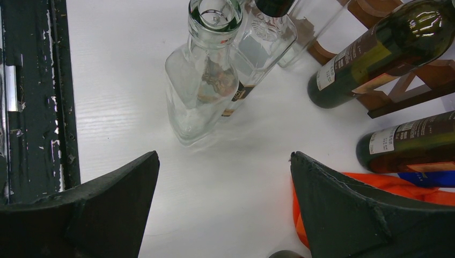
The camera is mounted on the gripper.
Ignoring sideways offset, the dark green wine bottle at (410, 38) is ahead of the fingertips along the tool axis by 15 centimetres.
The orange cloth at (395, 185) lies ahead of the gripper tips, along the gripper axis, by 9 centimetres.
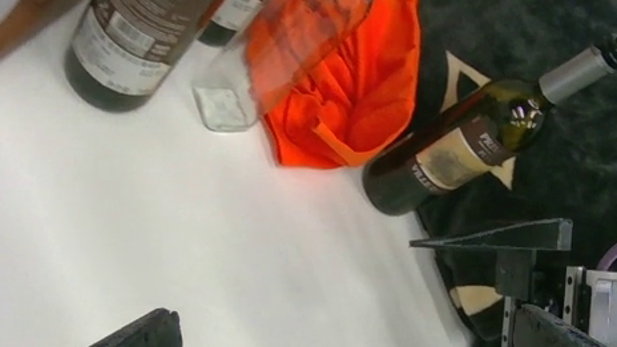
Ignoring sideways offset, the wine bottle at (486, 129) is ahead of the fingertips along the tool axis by 34 centimetres.
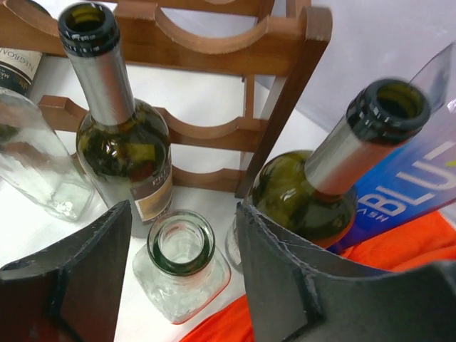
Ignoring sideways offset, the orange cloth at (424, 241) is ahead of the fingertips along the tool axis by 9 centimetres.
